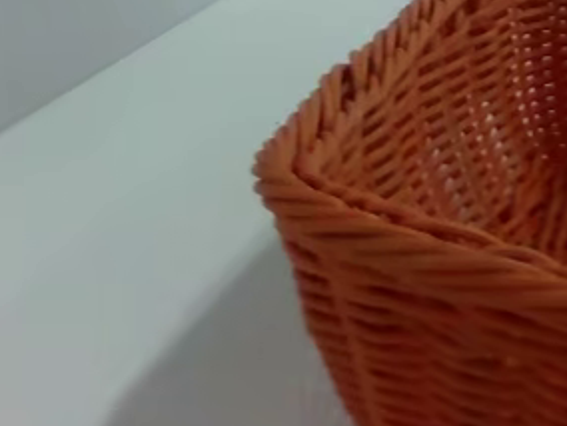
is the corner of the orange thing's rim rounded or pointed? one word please rounded
Which one is deeper in the image, the spot at pixel x=124, y=17 or the basket at x=550, y=319? the spot at pixel x=124, y=17
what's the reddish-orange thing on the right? a woven basket
Please estimate how far the basket at x=550, y=319 lies from the spot at pixel x=82, y=95. ~33.1 cm
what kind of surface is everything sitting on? a plain white surface
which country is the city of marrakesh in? morocco
